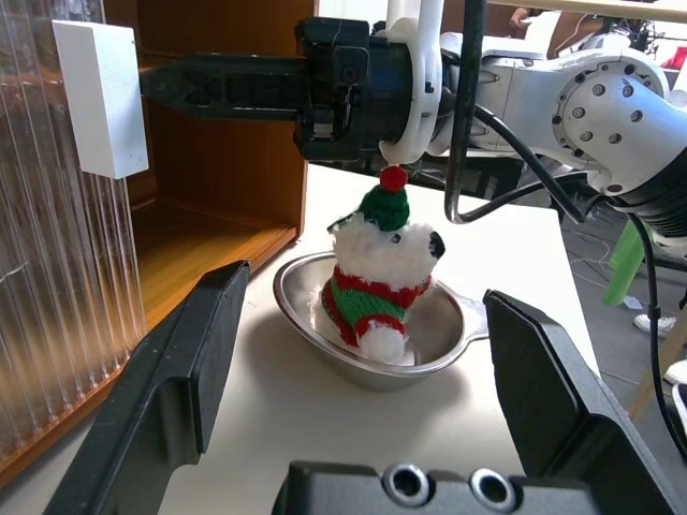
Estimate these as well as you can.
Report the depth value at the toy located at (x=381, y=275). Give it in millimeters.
The camera is 252mm from the toy located at (x=381, y=275).

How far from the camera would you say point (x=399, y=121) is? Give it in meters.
That's 0.193m.

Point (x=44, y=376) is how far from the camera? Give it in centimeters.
Estimated at 18.4cm.

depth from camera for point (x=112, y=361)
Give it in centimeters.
Point (x=112, y=361) sits about 21.7cm away.

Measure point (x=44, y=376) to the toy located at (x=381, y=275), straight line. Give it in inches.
Close to 6.8in.

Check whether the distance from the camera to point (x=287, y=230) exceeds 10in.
yes

